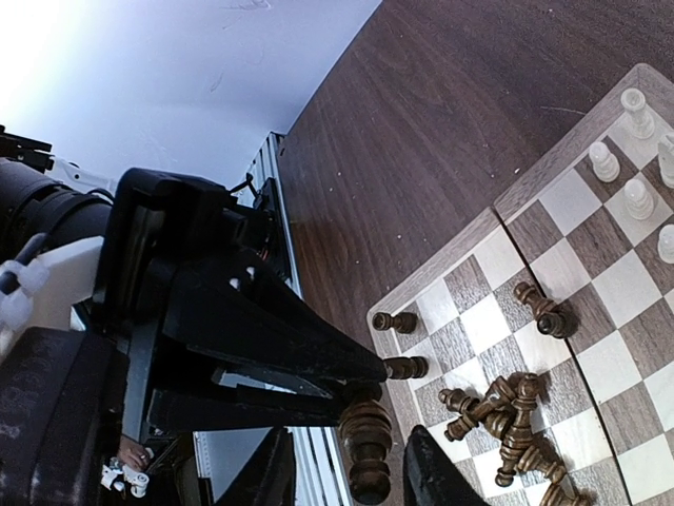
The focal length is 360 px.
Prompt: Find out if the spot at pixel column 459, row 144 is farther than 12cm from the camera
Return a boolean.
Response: true

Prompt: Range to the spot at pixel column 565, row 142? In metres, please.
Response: The camera is 0.185m from the spot at pixel column 565, row 142.

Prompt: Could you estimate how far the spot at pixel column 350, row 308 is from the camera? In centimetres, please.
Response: 36.4cm from the camera.

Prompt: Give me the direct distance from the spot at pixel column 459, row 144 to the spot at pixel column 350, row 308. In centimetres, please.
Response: I'd say 19.2cm.

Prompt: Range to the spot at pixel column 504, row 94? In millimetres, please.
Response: Looks like 254mm.

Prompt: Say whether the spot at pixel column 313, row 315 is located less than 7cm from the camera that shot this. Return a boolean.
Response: false

